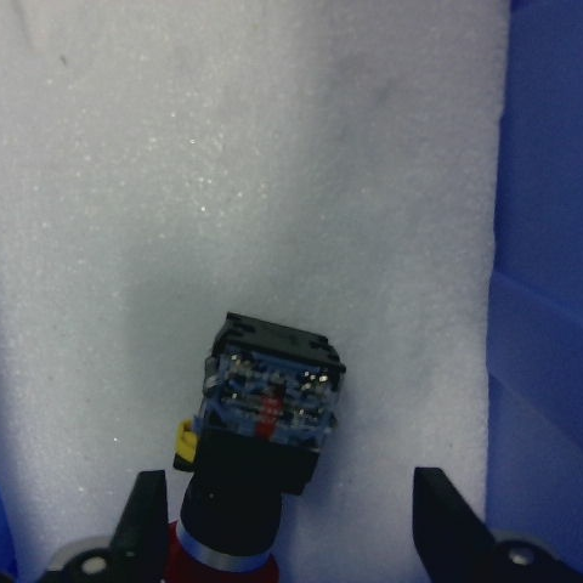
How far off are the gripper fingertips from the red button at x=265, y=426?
0.9 inches

